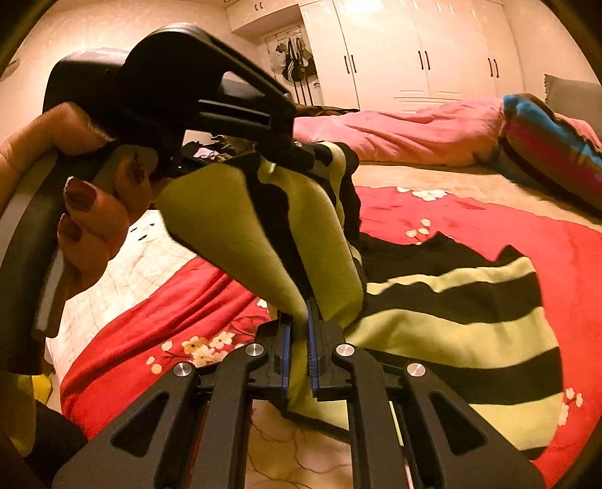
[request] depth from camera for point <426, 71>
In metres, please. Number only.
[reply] 1.546
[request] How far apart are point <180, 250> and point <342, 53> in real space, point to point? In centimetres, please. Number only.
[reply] 255.3
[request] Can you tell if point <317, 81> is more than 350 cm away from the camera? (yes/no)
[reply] no
